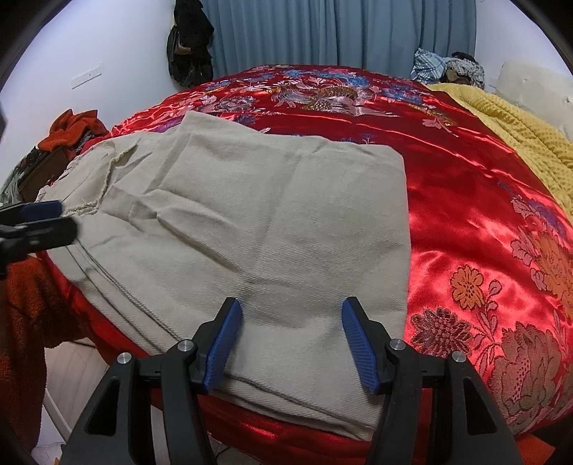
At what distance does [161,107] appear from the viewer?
507 millimetres

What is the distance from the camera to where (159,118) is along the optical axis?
40.8 cm

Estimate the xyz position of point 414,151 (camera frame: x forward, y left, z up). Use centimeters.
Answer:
(23.6, -16.5, 12.2)

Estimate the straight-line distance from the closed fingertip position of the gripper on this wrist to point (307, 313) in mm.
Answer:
20

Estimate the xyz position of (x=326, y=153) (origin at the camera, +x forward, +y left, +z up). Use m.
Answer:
(0.173, -0.031, 0.077)

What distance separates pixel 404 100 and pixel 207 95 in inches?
22.57

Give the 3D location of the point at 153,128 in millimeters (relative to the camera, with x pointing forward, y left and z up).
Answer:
(364, 299, 256)

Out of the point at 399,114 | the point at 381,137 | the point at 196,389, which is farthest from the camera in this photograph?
the point at 399,114

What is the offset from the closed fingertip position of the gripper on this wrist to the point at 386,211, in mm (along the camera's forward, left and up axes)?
(11, -66, 59)

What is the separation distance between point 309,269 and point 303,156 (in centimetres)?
10.1

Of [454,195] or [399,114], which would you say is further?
[399,114]

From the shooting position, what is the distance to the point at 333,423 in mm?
73

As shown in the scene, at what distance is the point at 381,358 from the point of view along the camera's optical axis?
0.065 metres

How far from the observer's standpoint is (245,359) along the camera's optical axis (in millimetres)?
93

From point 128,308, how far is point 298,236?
0.119 metres

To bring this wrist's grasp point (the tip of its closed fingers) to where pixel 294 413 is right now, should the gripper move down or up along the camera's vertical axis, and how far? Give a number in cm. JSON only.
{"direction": "down", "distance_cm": 4.0}

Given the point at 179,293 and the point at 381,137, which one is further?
the point at 381,137

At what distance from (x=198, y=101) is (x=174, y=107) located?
3.05 inches

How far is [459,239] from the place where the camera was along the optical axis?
0.138 m

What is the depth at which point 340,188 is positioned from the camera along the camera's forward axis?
0.495 ft

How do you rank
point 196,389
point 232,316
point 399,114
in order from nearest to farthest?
point 196,389 → point 232,316 → point 399,114

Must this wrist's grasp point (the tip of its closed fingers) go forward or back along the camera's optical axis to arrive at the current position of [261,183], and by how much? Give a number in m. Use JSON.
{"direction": "forward", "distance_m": 0.029}

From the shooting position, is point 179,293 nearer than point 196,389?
No

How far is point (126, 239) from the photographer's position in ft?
0.471

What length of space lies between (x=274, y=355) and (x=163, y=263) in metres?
0.092

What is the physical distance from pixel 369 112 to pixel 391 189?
311mm

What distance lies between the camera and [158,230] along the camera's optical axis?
0.149m
